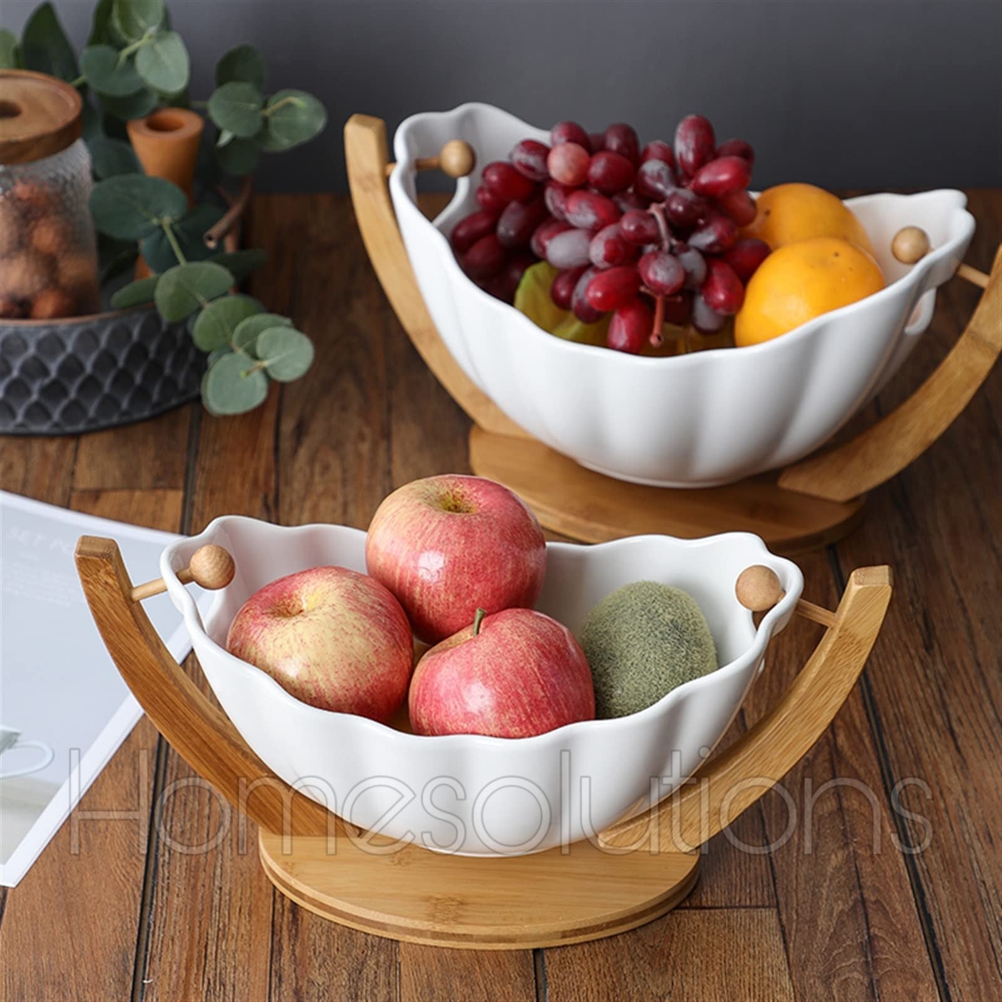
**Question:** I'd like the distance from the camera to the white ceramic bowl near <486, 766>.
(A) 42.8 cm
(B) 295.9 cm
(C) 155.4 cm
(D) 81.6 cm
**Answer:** (D)

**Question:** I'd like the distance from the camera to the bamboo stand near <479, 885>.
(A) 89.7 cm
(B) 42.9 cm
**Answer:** (A)

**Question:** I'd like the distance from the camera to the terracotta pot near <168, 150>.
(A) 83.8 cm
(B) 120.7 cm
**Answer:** (B)

